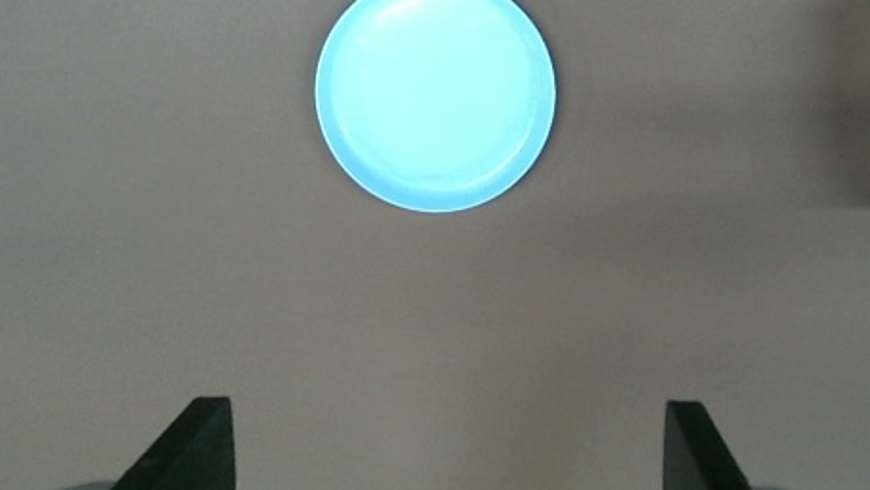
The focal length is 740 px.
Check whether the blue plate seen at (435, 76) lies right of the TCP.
No
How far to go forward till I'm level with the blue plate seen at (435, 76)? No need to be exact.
Roughly 43 centimetres
